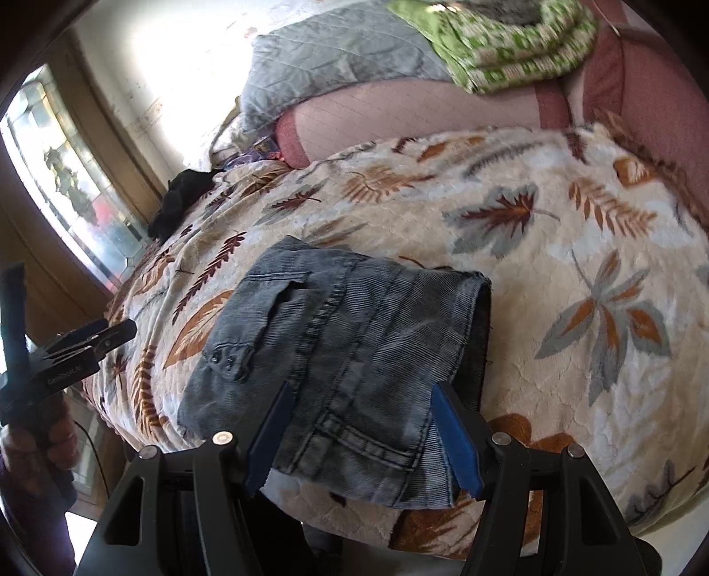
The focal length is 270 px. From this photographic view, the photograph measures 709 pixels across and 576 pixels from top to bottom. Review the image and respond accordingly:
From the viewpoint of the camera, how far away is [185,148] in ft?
3.06

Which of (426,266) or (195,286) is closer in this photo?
(426,266)

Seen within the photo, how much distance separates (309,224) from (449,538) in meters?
0.43

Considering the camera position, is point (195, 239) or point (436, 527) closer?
point (436, 527)

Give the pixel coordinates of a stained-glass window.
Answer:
(66, 186)

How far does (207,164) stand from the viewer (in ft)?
2.29

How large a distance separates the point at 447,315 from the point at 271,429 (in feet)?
0.48

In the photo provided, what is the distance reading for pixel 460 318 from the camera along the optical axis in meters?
0.19

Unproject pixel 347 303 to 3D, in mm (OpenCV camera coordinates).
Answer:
(-9, -7, 202)

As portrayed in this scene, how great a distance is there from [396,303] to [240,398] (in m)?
0.13

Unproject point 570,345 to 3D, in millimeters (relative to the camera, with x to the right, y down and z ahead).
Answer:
(166, 26, 166)

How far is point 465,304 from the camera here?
18.9cm

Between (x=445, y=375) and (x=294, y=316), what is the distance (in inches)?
4.53

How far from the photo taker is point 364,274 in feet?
0.69

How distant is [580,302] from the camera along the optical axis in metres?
0.18

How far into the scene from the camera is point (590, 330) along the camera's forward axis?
0.16m

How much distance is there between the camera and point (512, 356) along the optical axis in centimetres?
18.5

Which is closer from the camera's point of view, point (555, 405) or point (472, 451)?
point (472, 451)
